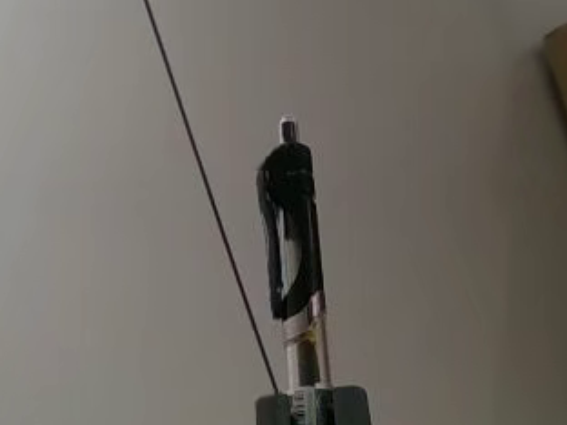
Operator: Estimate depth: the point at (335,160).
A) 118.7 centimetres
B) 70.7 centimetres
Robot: B)
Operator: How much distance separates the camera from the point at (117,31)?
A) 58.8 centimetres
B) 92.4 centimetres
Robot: A)
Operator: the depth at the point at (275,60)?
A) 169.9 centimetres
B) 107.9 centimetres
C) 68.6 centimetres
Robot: C)
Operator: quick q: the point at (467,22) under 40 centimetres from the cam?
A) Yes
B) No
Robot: B)
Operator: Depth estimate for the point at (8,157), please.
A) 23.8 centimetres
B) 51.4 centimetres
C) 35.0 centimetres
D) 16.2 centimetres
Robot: B)
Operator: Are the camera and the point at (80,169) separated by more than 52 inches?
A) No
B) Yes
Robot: A)
